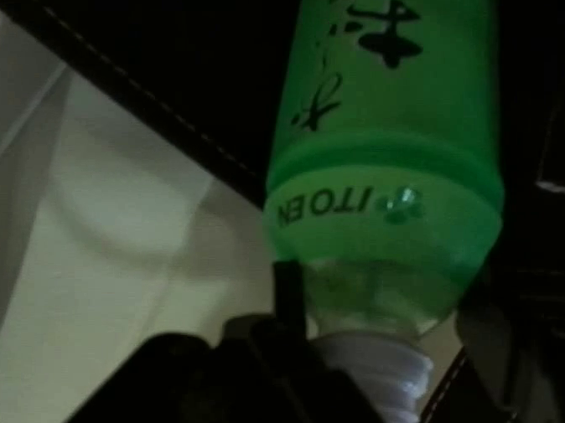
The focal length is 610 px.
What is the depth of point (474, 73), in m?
0.17
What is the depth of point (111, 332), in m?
0.23
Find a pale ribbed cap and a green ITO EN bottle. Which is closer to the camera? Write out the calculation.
Pale ribbed cap: pixel (384, 366), depth: about 13.8 cm
Green ITO EN bottle: pixel (388, 98), depth: about 15.9 cm
Comparison: 13.8 < 15.9
Closer to the camera: pale ribbed cap
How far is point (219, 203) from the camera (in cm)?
25.3
